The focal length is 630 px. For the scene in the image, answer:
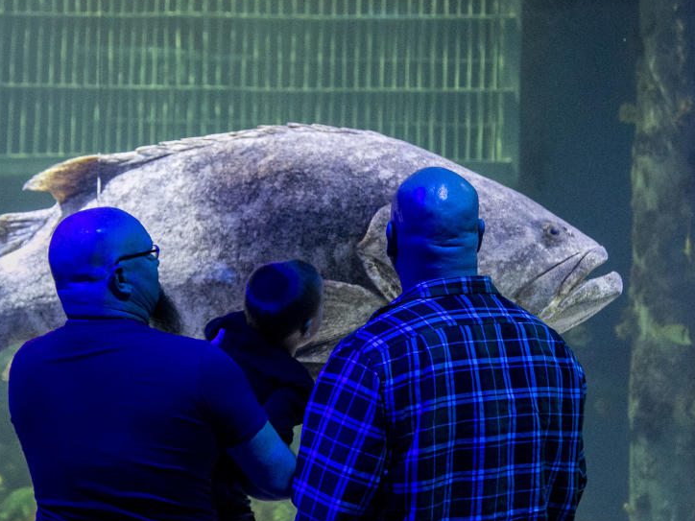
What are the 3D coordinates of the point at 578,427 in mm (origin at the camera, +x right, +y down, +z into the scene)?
(461, 335, 1298)

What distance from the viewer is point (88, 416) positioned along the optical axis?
3.90 ft

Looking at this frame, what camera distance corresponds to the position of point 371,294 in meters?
2.15

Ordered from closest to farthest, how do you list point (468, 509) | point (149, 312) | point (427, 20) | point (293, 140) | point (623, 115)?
point (468, 509)
point (149, 312)
point (293, 140)
point (427, 20)
point (623, 115)

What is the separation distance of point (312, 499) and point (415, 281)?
0.46 meters

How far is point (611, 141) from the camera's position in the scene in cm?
684

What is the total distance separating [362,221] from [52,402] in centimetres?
121

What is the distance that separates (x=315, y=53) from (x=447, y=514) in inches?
203

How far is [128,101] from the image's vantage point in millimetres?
5584

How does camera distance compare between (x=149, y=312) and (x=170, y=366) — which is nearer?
(x=170, y=366)

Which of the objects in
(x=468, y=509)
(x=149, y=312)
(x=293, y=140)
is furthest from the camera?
(x=293, y=140)

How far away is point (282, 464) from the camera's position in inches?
49.3

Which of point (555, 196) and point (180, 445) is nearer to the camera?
point (180, 445)

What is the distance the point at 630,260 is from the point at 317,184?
5772mm

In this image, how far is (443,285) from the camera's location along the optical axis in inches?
48.4

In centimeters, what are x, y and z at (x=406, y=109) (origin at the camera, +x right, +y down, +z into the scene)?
(50, -129, 552)

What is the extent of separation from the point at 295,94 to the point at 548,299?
12.9ft

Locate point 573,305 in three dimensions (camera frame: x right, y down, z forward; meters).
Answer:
(0.81, 0.16, 2.35)

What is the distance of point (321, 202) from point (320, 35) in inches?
155

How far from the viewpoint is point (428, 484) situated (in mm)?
1121

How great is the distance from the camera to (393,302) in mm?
1244

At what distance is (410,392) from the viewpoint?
111cm

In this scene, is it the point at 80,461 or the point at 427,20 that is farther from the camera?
the point at 427,20
